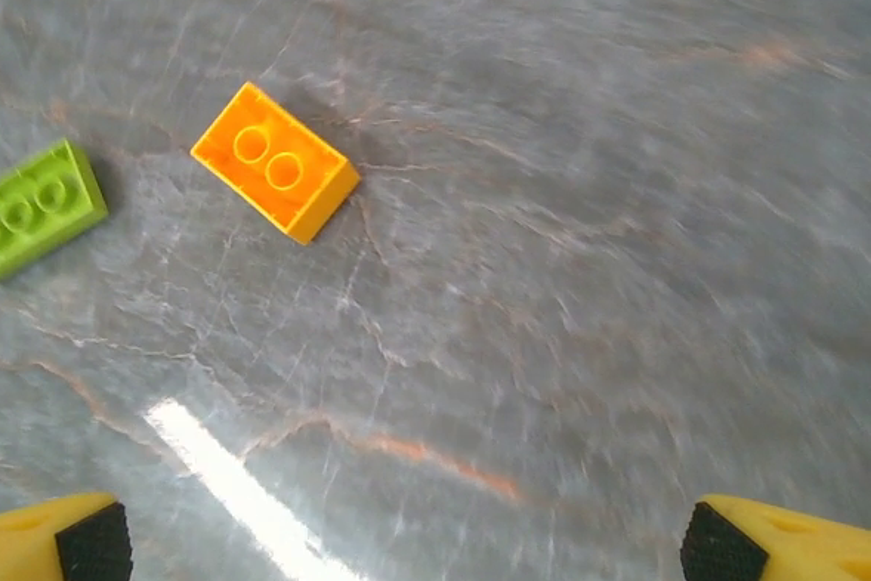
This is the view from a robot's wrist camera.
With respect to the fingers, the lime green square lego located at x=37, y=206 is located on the left.
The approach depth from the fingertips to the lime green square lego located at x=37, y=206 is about 15 centimeters.
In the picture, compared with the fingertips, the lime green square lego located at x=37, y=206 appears higher.
